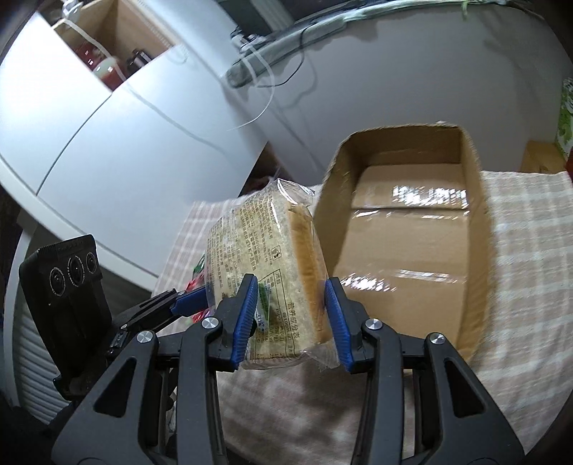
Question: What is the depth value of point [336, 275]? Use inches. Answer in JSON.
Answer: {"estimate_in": 9.6}

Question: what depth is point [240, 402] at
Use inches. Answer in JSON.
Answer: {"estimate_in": 8.2}

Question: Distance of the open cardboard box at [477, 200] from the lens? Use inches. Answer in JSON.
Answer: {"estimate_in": 6.1}

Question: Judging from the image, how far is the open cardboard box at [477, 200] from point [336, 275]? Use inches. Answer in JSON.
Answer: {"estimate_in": 6.9}

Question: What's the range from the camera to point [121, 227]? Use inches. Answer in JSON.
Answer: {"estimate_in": 16.0}

